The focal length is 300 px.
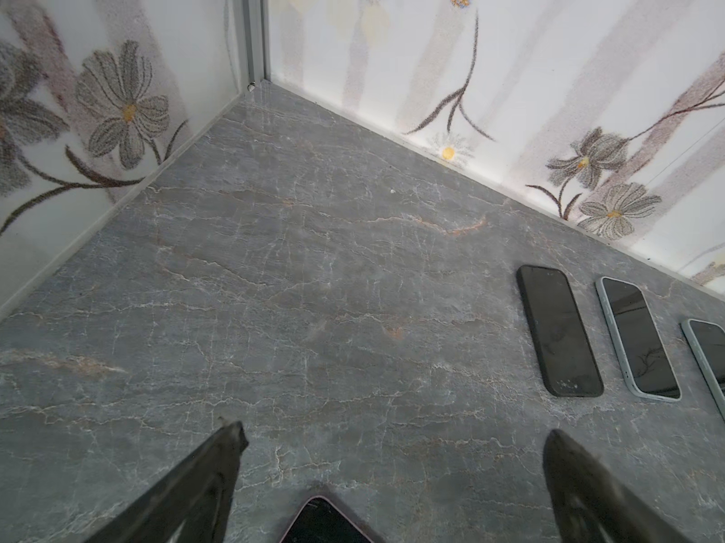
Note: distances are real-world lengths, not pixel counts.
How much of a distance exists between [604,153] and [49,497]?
643 mm

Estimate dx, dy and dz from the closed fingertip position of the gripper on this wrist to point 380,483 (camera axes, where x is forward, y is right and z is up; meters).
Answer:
(0.148, 0.007, -0.108)

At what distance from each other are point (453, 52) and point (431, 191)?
16.6 cm

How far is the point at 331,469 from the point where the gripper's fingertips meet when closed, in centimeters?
17.6

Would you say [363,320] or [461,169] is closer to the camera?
[363,320]

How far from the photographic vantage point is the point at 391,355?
29.3 cm

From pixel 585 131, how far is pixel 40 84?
1.881ft

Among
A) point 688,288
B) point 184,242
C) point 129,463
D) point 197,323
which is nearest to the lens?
point 129,463

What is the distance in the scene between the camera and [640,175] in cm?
40.7

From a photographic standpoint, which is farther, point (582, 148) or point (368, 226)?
point (582, 148)

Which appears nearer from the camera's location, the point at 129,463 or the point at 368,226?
the point at 129,463

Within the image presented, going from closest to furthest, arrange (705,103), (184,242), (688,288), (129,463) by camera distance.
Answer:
(129,463)
(184,242)
(705,103)
(688,288)

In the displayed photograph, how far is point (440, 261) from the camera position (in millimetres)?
360

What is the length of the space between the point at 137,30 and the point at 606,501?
0.440m

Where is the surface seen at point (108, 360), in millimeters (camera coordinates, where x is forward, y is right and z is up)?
(248, -189, -63)

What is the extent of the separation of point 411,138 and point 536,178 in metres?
0.208

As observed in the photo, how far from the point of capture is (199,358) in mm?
260

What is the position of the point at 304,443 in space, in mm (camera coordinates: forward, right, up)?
(245, -44, -126)

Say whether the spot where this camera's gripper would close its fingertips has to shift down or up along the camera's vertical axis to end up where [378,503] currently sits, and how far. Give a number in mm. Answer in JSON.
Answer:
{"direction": "down", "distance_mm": 117}

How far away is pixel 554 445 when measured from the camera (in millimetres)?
78

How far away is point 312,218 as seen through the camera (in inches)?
13.79

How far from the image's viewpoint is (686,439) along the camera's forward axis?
0.316 m

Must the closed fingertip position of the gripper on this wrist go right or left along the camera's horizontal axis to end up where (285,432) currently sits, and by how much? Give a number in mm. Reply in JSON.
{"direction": "left", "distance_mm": 68}

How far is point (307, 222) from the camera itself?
13.62 inches

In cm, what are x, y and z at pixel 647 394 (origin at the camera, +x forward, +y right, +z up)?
(32.2, 33.0, -13.3)

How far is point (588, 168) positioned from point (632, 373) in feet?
0.906

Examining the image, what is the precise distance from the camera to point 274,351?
27.4 cm
